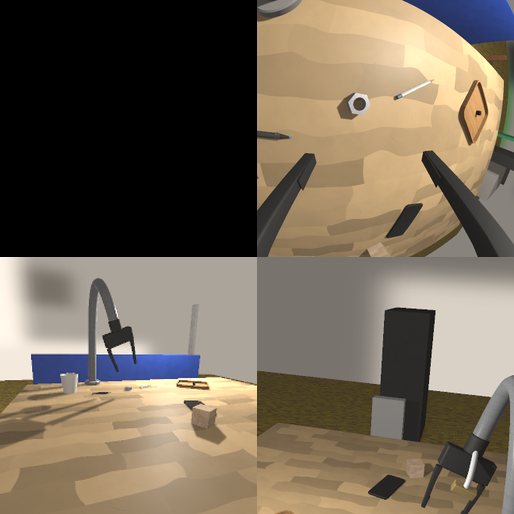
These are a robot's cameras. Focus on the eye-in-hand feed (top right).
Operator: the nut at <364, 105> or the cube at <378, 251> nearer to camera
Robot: the nut
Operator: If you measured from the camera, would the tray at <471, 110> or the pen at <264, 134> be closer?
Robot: the pen
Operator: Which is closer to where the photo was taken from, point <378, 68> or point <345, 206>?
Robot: point <378, 68>
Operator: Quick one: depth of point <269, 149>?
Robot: 16.7 cm
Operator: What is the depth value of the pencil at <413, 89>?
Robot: 26.1 cm
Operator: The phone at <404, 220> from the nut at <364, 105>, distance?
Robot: 36.7 cm
